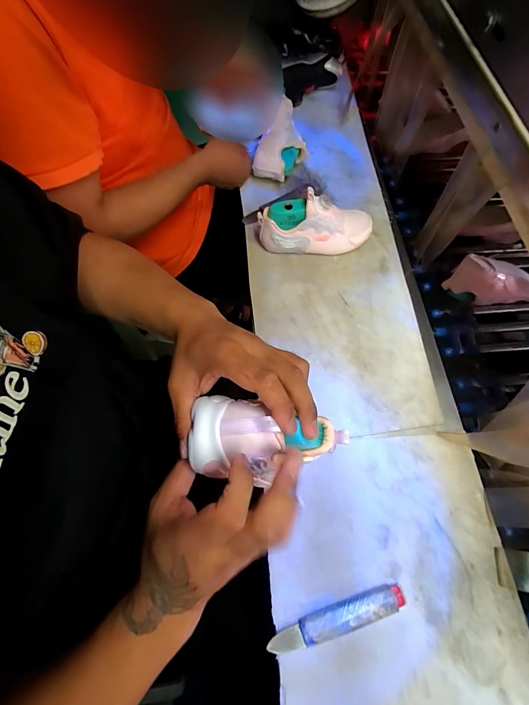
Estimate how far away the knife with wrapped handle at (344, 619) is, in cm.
37.7
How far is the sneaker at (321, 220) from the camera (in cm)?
56.0
